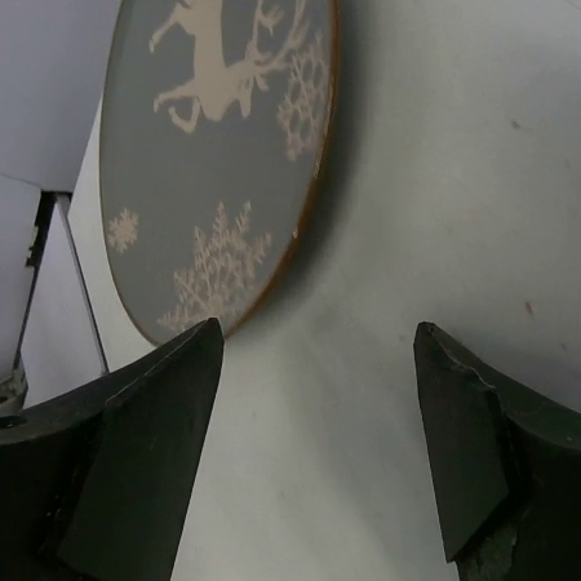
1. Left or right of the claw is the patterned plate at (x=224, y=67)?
left
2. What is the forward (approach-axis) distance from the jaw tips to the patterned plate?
138 mm
